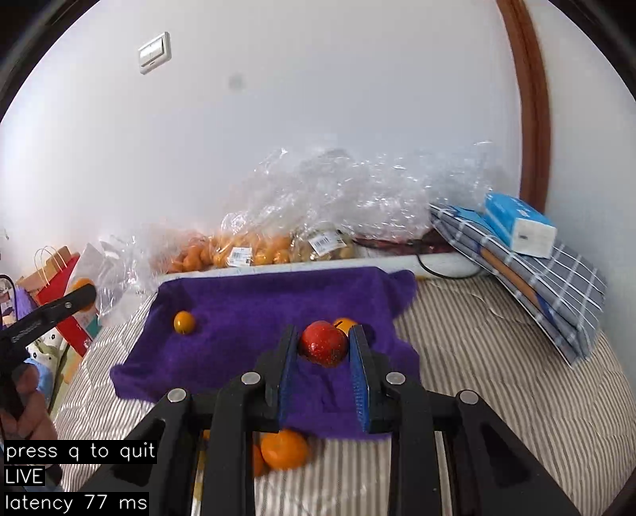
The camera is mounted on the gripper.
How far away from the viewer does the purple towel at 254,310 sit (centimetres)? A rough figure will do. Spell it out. thirty-three centimetres
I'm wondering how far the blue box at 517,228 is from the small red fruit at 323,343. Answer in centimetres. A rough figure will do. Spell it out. thirty-four centimetres
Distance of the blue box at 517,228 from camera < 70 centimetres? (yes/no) yes
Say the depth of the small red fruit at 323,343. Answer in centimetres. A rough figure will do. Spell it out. eleven centimetres
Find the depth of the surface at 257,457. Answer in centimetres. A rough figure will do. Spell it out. sixteen centimetres
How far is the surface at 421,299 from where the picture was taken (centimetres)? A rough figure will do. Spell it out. thirty-one centimetres
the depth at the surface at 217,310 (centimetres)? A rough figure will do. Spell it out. thirty-four centimetres
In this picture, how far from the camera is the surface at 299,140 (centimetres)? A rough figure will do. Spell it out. forty-one centimetres
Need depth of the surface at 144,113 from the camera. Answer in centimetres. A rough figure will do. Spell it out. thirty-five centimetres
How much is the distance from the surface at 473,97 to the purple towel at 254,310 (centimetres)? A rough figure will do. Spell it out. fifty-seven centimetres
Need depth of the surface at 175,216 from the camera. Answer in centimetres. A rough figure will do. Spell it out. forty-nine centimetres
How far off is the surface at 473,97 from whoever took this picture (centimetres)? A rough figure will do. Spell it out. thirty-three centimetres
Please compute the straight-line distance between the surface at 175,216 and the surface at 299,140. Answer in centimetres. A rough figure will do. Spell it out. thirty-four centimetres
